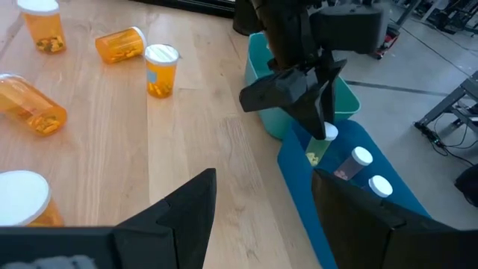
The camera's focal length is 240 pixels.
Best lateral move for the gripper to line up with the white-capped orange medicine bottle @ (40, 11): left.
To line the round white cap @ (361, 154) up with the gripper, the robot's other arm would have to move it in this image to the left.
Looking at the image, the white-capped orange medicine bottle @ (40, 11) is positioned relative to the teal bin @ (276, 119) in this vertical direction: up.
The vertical direction in the picture that takes the blue label @ (151, 75) to the teal bin @ (276, 119) is down.
The answer for where the white-capped orange medicine bottle @ (40, 11) is vertically in the image relative to the round white cap @ (361, 154) is up.
The horizontal direction the teal bin @ (276, 119) must move in the image to reach the round white cap @ (361, 154) is right.
In this photo, the way the blue label @ (151, 75) must go, left or right, to reach the teal bin @ (276, 119) is right.
